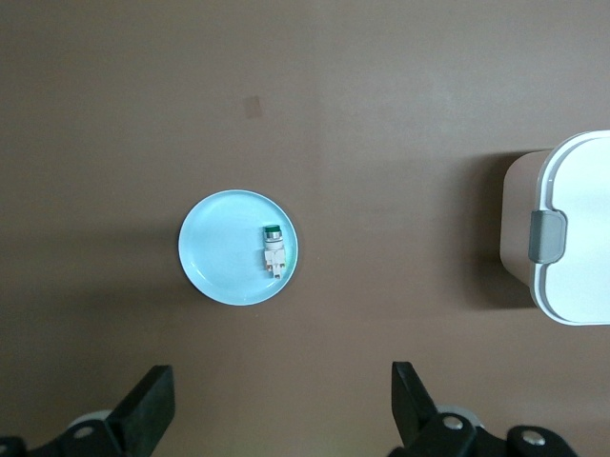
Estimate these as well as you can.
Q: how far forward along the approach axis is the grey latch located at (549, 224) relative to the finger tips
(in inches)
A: 10.7in
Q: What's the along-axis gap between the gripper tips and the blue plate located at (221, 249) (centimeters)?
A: 42.0cm
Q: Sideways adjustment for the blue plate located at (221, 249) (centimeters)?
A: left 12.7cm
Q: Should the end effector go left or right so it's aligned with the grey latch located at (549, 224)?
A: right
